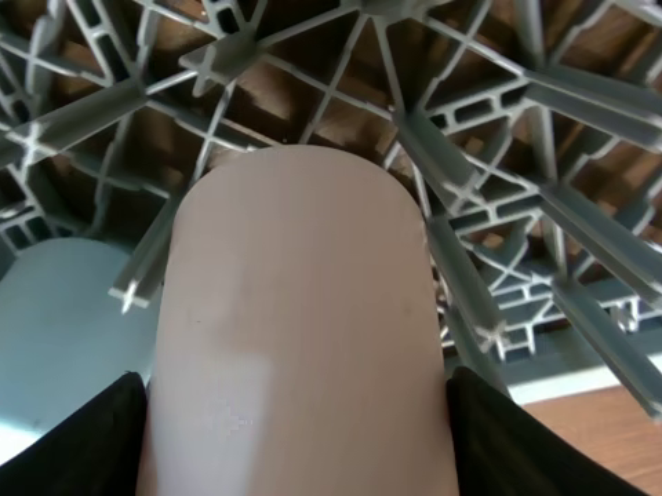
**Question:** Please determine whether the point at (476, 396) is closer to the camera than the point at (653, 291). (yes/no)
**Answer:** Yes

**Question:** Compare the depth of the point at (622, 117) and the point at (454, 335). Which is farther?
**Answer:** point at (454, 335)

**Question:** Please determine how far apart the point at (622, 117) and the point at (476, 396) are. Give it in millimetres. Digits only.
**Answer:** 106

